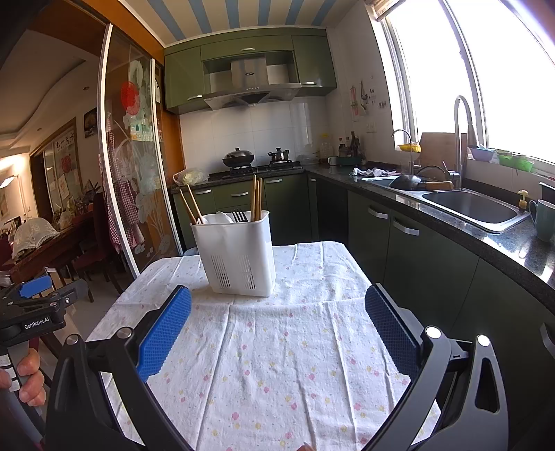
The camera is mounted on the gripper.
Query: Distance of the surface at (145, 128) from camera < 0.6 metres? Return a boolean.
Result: False
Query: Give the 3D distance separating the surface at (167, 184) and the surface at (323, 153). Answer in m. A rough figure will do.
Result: 1.7 metres
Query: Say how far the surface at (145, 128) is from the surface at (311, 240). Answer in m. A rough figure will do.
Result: 1.9 metres
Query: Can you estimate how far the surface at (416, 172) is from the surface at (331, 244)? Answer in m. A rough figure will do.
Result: 0.9 metres
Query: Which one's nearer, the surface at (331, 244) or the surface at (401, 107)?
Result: The surface at (331, 244)
